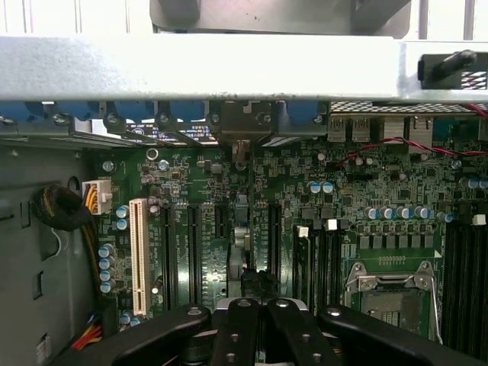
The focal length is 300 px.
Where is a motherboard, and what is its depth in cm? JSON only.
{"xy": [348, 232], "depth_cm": 23.6}
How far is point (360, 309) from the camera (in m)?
0.240
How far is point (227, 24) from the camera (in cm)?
23.7
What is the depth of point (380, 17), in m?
0.227
